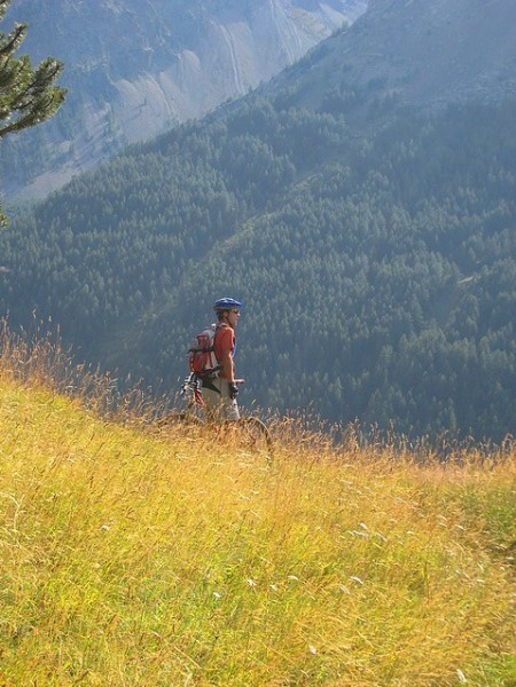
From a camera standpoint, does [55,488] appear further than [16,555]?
Yes

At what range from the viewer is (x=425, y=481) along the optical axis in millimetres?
8883

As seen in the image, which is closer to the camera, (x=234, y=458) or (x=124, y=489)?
(x=124, y=489)

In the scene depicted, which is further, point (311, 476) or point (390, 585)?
point (311, 476)

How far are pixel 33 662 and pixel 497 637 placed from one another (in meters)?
3.26

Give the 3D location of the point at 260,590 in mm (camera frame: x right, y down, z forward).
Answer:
(17, 1496, 4414)

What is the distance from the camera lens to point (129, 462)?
5.81 meters

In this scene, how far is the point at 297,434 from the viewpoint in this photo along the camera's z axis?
827cm

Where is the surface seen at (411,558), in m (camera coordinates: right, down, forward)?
(1.19, 1.67, 5.67)

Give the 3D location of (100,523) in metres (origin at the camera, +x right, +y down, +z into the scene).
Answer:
(-0.95, 1.09, 4.38)

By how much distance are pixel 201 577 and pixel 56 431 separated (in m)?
2.73

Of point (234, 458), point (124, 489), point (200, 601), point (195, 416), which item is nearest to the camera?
point (200, 601)

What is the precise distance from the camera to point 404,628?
446 centimetres

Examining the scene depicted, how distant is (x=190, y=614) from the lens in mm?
3914

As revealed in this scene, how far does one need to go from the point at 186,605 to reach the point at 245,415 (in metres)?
5.76

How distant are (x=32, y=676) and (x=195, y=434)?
194 inches

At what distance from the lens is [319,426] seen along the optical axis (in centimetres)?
850

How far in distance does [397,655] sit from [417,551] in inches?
71.1

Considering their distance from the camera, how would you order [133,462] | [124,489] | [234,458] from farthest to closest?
[234,458] > [133,462] > [124,489]

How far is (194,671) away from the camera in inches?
136

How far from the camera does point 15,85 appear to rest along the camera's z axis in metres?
8.89

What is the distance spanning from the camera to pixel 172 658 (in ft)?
11.2

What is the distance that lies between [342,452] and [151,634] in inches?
219
